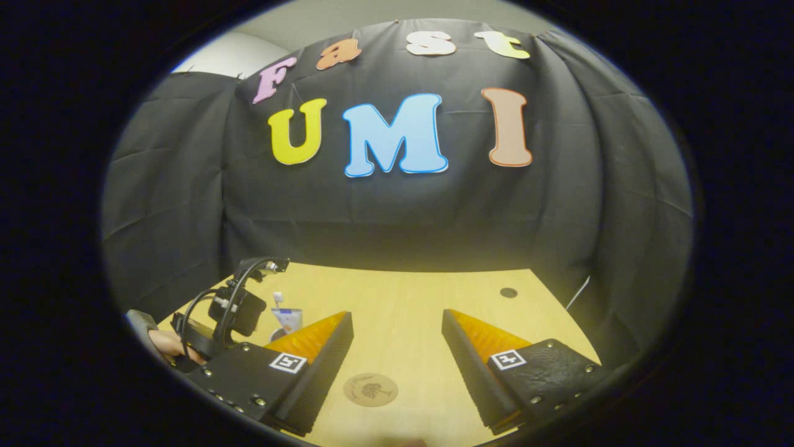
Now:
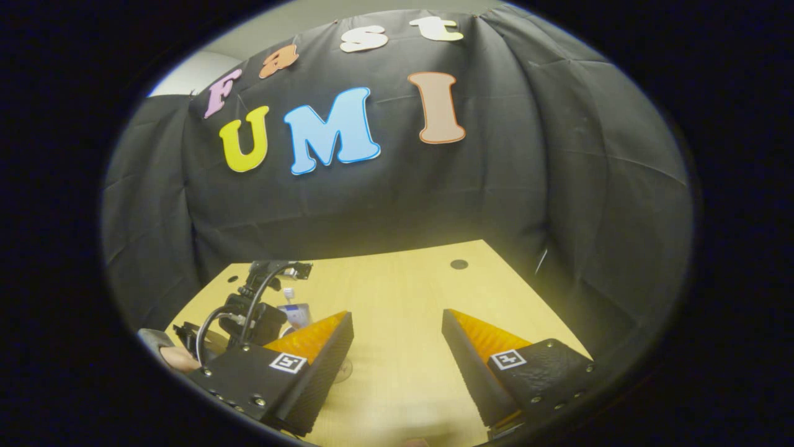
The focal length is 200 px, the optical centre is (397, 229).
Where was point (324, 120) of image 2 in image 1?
[388, 123]
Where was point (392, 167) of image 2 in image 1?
[457, 184]
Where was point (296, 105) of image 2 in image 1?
[358, 102]
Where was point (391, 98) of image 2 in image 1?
[463, 110]
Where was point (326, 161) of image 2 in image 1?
[386, 168]
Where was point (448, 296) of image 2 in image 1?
[500, 327]
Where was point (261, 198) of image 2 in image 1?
[306, 195]
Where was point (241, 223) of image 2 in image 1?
[279, 217]
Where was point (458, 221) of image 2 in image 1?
[512, 249]
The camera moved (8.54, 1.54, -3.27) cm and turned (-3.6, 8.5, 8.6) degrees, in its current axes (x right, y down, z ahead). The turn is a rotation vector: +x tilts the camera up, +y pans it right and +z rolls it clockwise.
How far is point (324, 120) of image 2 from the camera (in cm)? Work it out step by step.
Same point in image 1: (388, 123)
Lens distortion: too large to triangulate
Depth ≈ 57.8 cm
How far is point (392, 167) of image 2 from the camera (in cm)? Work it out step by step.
Same point in image 1: (457, 184)
Lens distortion: too large to triangulate
Depth ≈ 62.2 cm
